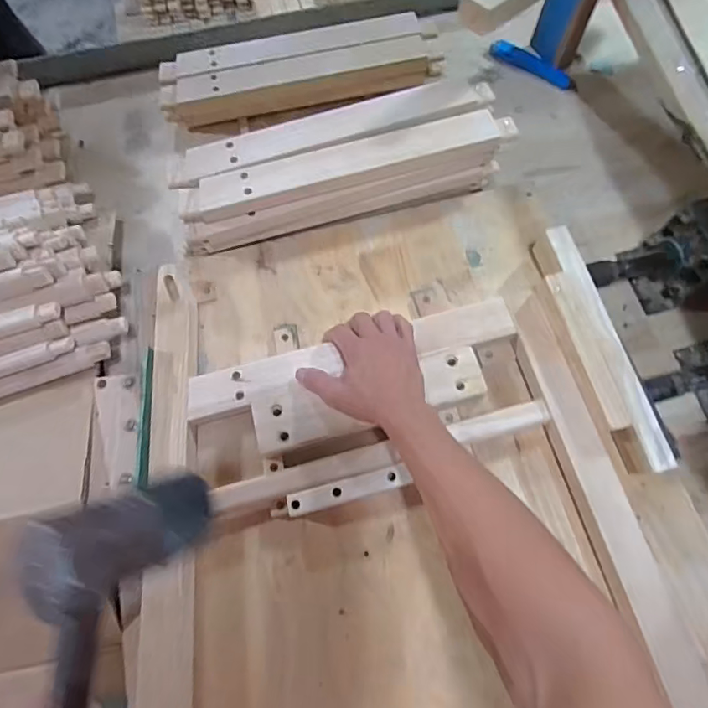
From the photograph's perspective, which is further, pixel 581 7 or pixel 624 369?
pixel 581 7

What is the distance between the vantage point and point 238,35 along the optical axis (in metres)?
0.796

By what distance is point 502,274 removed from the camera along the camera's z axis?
2.035ft

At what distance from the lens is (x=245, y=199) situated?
22.82 inches

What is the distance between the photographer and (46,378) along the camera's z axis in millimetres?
537

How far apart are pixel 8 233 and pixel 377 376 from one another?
0.435 meters

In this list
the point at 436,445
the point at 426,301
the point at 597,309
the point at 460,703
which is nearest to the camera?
the point at 436,445

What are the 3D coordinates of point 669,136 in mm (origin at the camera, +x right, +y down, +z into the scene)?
(472, -325, 697)

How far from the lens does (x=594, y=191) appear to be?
2.256ft

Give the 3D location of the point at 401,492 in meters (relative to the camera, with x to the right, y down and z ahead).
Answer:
(0.053, 0.149, 0.539)

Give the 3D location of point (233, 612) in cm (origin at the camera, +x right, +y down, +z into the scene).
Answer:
(-12.1, 26.0, 51.2)

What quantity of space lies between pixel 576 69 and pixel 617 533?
727 millimetres

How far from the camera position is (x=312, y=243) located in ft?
2.125

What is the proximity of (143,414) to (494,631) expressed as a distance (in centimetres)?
39.0

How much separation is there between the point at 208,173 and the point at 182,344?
0.691 feet

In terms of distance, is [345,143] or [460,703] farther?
[345,143]

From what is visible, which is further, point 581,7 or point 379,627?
point 581,7

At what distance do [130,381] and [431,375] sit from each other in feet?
1.070

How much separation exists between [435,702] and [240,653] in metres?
0.193

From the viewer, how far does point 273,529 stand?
53.2 centimetres

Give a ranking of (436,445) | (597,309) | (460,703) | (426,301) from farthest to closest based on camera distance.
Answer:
(426,301) > (597,309) > (460,703) > (436,445)

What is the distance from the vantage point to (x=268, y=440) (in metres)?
0.525

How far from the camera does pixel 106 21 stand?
6.535 ft
